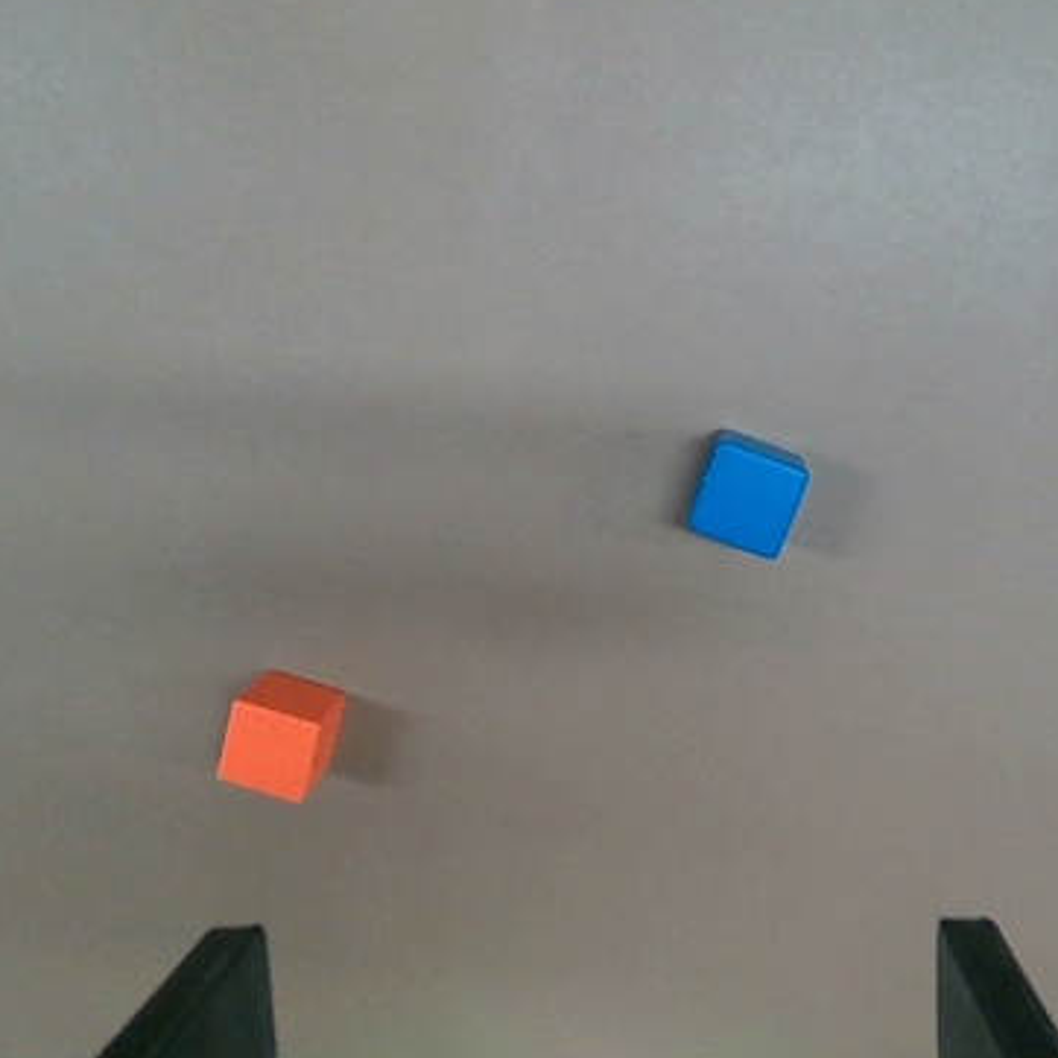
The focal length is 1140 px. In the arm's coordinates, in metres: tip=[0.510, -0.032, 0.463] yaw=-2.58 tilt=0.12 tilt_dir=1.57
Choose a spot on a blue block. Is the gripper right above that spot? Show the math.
Blue block: at (749, 495)
Going straight down, the gripper lands at: (706, 451)
Offset right in the image ≈ 0.023 m
Offset up in the image ≈ -0.016 m
Image right, in the arm's axes = (cos(yaw), sin(yaw)) = (cos(-2.58), sin(-2.58)) = (-0.846, -0.533)
Image up, in the arm's axes = (-sin(yaw), cos(yaw)) = (0.533, -0.846)
Move = offset right × image right + offset up × image up = 0.023 × (-0.846, -0.533) + (-0.016) × (0.533, -0.846) = (-0.028, 0.001) m
Target = tip + move = (0.510, -0.032) + (-0.028, 0.001) = (0.482, -0.031) m
Distance to move = √((-0.028)² + 0.001²) = 0.028 m
Lined up (within 0.02 m)? 0.028 ≥ 0.02, so no
